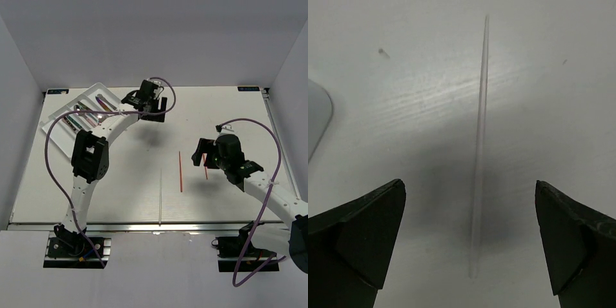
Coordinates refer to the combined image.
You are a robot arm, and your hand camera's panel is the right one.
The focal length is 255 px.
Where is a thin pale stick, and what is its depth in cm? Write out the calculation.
Pixel: (480, 129)
Edges: (473, 278), (485, 16)
Apparent size = sqrt((485 - 473)^2 + (278 - 16)^2) = 262 px
Real size: about 23.8 cm
Depth = focal length * real size / apparent size = 255 * 23.8 / 262 = 23.2 cm
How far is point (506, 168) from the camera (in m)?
0.23
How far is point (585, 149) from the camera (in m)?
0.23
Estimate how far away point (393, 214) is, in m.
0.13
